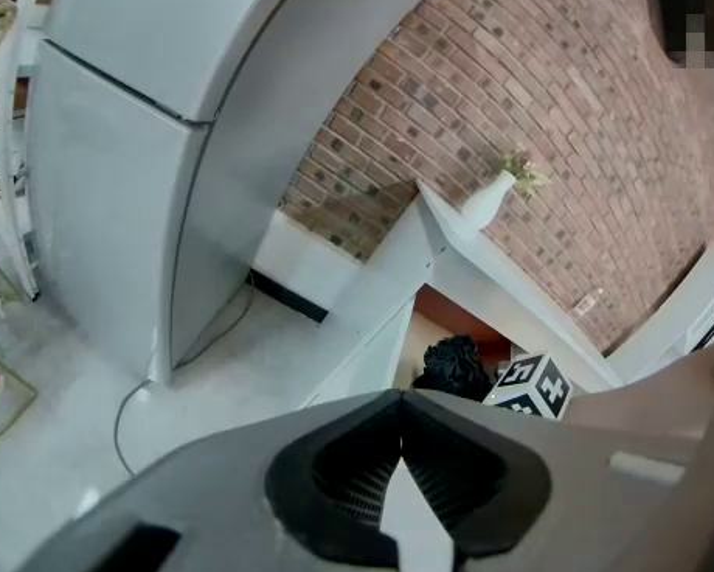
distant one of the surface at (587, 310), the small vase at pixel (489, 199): the surface at (587, 310)
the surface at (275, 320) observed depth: 966 mm
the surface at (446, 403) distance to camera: 87 mm
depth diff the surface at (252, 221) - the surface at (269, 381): -109 mm
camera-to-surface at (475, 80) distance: 544 mm
